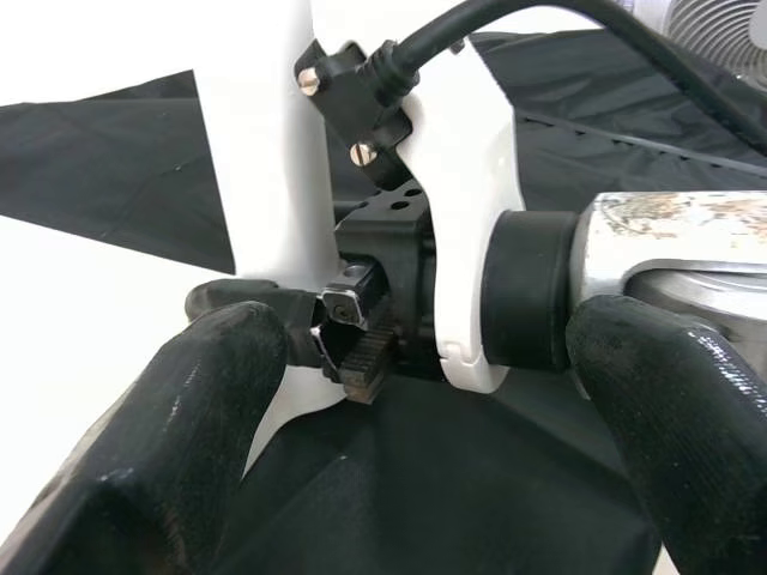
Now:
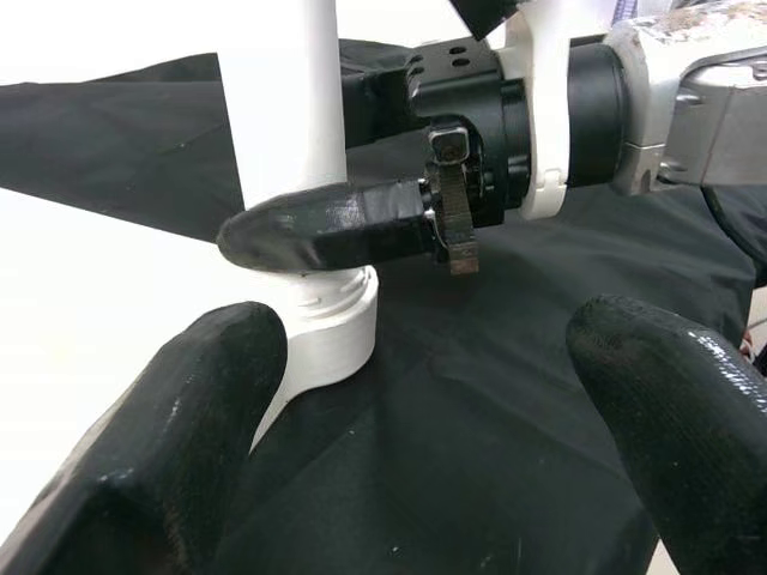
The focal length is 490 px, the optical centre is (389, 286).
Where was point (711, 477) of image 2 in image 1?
on the gripper
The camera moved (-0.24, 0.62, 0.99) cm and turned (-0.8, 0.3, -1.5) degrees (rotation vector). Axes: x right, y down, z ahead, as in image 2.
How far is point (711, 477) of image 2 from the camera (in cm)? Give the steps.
Match in image 1: it moves with the camera, so can't triangulate
Depth: about 6.1 cm
